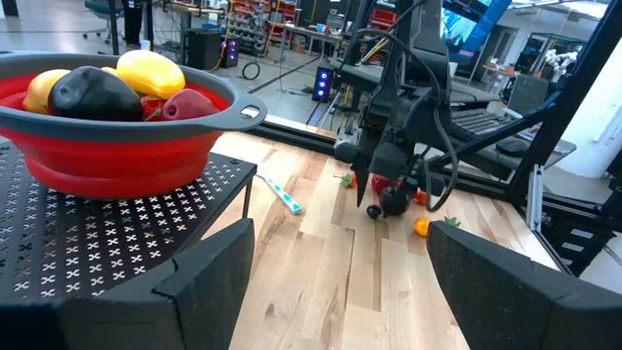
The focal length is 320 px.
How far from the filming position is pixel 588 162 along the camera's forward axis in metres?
3.21

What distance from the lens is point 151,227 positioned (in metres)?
0.22

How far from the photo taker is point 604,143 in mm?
3108

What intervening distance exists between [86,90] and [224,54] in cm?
354.3

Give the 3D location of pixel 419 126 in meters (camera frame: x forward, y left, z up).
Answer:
(0.415, -0.140, 0.067)

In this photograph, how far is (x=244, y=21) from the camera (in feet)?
11.46

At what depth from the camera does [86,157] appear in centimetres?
19.2

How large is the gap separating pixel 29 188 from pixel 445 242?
286mm

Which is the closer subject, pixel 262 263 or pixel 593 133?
pixel 262 263

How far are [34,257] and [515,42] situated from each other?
13.725ft

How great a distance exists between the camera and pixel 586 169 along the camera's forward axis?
3233mm

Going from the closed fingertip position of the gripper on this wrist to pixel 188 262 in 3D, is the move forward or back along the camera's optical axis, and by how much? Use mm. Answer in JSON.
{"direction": "back", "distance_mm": 37}

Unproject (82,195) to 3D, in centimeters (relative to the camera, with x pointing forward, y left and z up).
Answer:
(22.1, 16.4, -1.3)

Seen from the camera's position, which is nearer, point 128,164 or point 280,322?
point 128,164

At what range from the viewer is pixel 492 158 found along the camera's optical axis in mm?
735

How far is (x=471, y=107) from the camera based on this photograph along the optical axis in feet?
2.98

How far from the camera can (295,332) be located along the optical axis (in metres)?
0.29

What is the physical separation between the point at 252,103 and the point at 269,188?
0.22 m

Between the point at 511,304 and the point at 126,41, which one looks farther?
the point at 126,41

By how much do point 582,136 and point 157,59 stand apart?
4.12m

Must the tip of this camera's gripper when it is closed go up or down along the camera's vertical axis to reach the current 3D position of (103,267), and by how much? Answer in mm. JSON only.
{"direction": "down", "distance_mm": 35}

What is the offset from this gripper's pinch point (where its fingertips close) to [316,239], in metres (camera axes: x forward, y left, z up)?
(0.286, 0.007, -0.058)

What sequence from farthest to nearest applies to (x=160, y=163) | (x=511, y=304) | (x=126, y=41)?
(x=126, y=41) → (x=160, y=163) → (x=511, y=304)

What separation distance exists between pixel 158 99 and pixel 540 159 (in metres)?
0.71

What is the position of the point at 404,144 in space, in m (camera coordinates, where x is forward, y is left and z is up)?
(0.435, -0.126, 0.046)

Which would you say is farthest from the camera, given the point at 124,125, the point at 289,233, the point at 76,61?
the point at 289,233

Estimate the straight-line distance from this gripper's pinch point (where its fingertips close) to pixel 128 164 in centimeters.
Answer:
16.9
